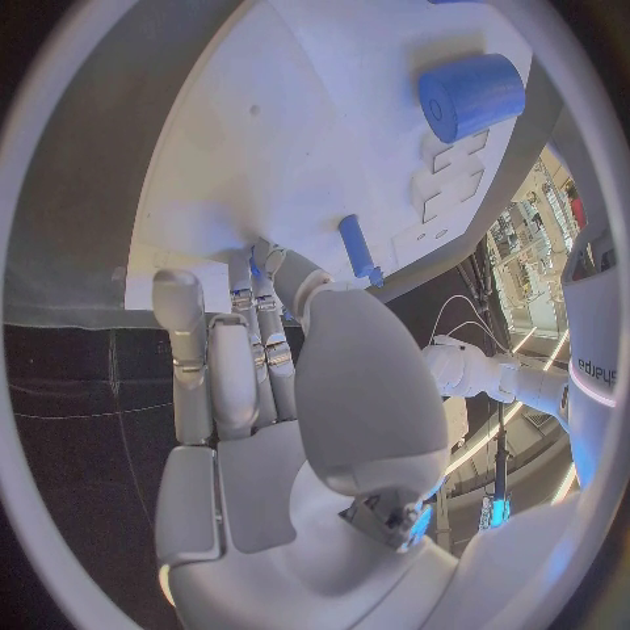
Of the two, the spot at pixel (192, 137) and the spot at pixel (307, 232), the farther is the spot at pixel (307, 232).
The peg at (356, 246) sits 4.9 inches from the camera.
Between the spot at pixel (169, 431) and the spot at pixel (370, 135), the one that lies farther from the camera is the spot at pixel (169, 431).
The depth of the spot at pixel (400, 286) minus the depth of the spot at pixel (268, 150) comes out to 18.1 inches.
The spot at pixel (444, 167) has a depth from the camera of 3.7 inches.
